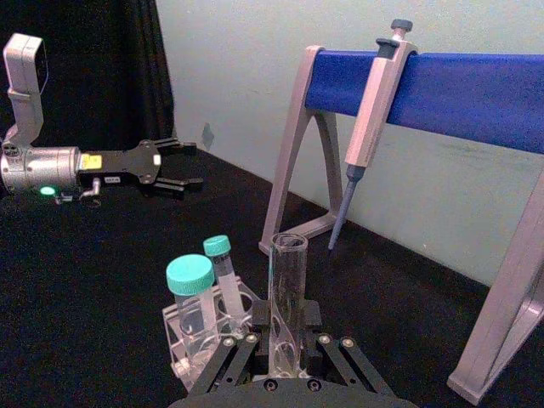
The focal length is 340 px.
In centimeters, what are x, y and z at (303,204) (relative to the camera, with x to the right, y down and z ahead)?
(6.4, 0.0, 63.5)

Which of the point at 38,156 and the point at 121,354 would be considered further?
the point at 38,156

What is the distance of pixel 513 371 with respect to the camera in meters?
0.312

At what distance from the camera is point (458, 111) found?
0.284 meters

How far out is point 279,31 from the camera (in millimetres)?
592

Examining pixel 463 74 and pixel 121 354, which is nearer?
pixel 463 74

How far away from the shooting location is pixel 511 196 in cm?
37.9

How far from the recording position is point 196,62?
839 millimetres

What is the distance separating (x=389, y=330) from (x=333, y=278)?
100mm

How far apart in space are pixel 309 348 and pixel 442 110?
0.252 meters

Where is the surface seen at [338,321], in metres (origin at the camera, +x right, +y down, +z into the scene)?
(0.077, 0.131, 0.372)

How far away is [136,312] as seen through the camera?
1.260 ft

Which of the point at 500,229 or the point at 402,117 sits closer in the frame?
the point at 402,117

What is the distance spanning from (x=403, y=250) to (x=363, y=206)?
9.6 cm

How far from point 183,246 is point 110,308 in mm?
143

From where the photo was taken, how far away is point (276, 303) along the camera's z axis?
0.144m

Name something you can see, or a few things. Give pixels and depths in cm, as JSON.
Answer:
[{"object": "tube", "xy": [288, 281], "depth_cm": 14.1}]

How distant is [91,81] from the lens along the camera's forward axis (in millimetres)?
897
